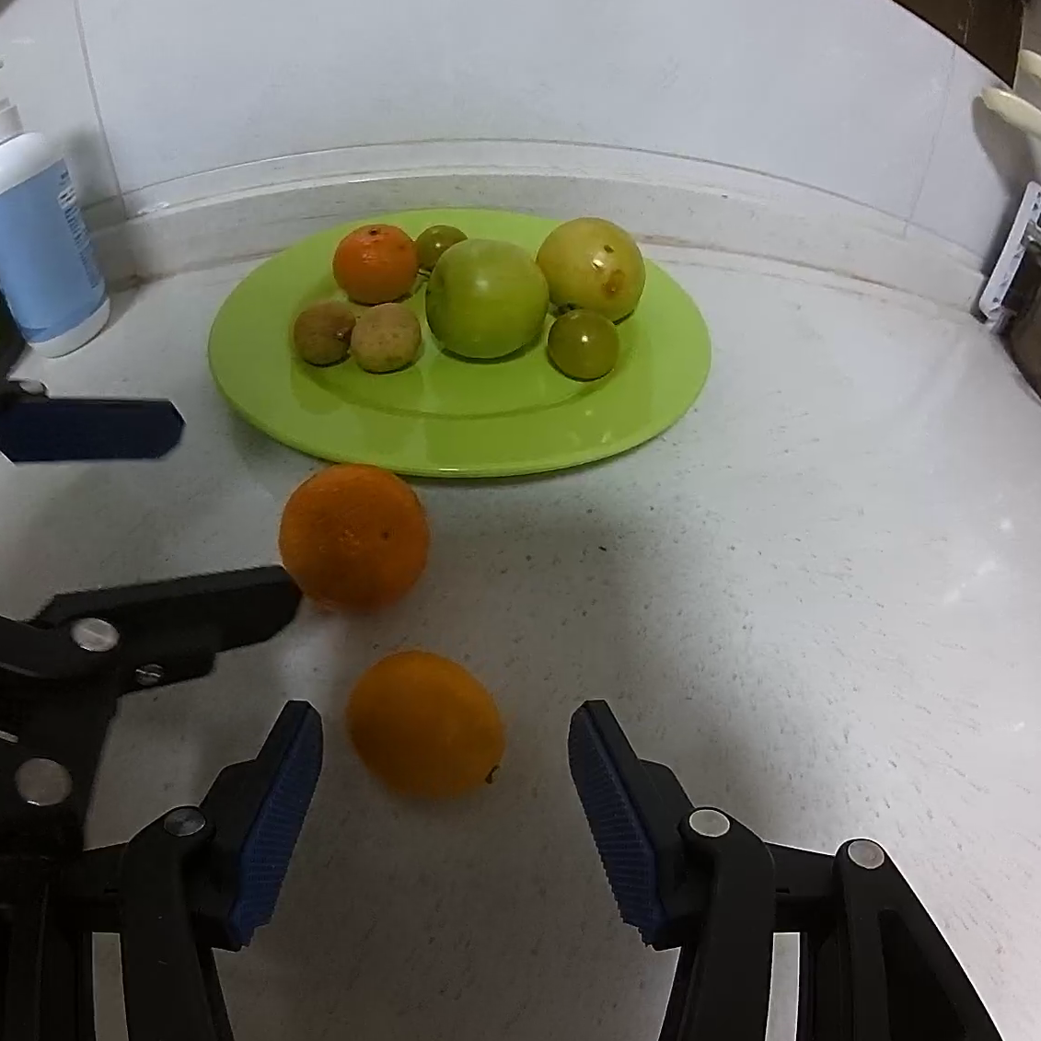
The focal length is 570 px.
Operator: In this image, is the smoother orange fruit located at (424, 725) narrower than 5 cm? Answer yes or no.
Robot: Yes
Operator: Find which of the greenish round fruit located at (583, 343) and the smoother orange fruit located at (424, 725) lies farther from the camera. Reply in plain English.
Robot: The greenish round fruit, by depth.
